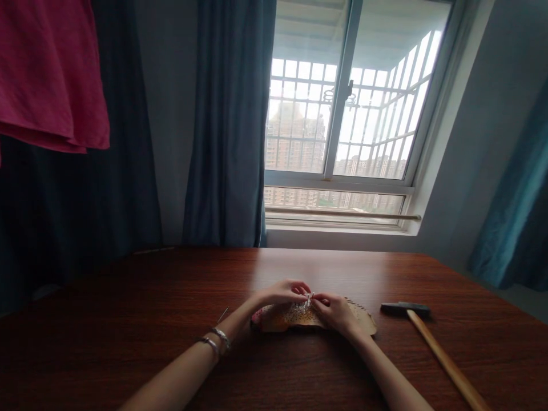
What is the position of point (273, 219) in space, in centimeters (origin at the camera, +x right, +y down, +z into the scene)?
(0.0, 11.8, 114.4)

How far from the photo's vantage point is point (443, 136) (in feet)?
2.775

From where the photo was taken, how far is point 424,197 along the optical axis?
0.975 m

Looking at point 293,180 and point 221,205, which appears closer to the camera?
point 221,205

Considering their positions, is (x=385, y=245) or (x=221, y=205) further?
(x=385, y=245)

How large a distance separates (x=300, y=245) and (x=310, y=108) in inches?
58.85

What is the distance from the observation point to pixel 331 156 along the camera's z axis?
3.134ft

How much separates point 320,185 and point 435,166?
674 mm

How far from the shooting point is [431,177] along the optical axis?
0.932 metres

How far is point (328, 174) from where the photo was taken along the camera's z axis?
3.300 ft

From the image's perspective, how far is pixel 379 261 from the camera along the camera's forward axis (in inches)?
45.23

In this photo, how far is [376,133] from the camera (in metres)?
1.521

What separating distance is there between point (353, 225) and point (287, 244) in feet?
1.486

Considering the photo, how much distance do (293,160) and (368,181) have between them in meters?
0.808

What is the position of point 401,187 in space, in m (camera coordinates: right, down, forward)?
(0.845, -0.155, 1.076)

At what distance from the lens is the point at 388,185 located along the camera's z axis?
1071 mm

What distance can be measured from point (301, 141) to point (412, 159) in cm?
91.4

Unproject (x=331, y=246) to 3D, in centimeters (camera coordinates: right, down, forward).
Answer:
(39.3, 36.6, 118.4)

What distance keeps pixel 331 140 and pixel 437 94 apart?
0.655m

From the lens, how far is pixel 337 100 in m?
0.836

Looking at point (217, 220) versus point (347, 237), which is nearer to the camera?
point (217, 220)
